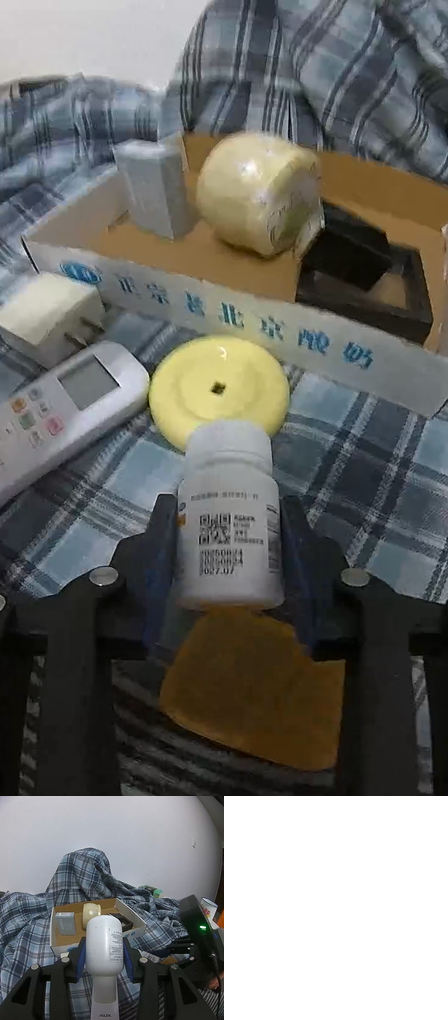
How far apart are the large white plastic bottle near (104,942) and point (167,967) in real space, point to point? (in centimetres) Point (167,967) lies at a distance from the large white plastic bottle near (104,942) of about 6.0 cm.
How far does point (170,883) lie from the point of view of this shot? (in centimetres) Point (170,883) lies at roughly 78.7 cm from the camera.
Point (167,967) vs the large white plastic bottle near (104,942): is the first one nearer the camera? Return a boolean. true
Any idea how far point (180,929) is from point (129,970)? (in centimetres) A straight line from point (180,929) to point (129,970) would be 31.3 cm long.
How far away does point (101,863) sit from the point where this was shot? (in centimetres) The estimated depth of point (101,863) from the camera is 34.9 cm.
